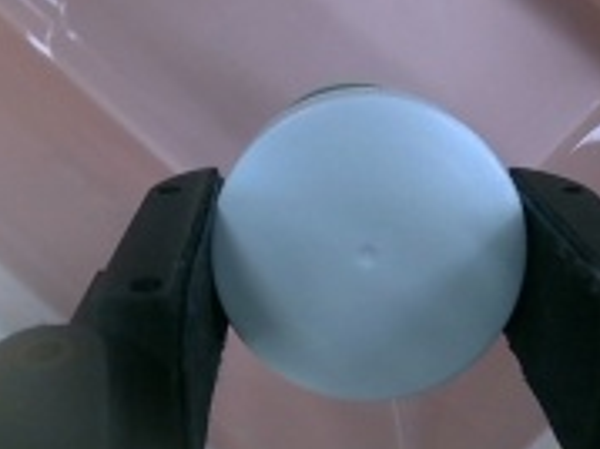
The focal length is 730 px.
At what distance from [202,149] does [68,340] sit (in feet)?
0.66

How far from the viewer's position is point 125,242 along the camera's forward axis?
0.280ft

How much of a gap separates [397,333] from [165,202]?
0.03 m

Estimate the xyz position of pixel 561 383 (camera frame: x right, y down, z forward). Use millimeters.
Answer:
(30, 18, 85)

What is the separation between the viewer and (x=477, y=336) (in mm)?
91

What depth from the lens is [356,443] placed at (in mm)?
187

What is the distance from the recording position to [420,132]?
3.54 inches

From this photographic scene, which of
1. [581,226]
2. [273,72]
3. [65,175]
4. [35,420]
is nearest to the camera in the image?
[35,420]

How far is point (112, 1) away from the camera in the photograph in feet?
0.85

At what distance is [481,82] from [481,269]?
17.9 centimetres

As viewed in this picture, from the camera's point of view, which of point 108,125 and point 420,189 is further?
point 108,125

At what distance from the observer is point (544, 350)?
0.09m

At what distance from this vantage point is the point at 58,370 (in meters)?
0.07

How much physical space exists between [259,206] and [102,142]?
0.18m

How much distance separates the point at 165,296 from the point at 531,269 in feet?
0.15

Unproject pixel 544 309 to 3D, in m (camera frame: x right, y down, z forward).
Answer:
(0.029, 0.010, 0.088)

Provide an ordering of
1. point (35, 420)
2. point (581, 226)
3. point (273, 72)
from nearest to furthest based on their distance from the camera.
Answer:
point (35, 420)
point (581, 226)
point (273, 72)

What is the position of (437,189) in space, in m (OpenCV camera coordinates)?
(0.017, -0.004, 0.090)

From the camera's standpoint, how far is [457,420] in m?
0.18

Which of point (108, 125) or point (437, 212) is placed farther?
point (108, 125)

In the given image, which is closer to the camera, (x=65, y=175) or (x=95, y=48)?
(x=65, y=175)

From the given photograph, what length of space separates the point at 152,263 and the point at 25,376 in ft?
0.06

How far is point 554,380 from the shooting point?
0.09 meters
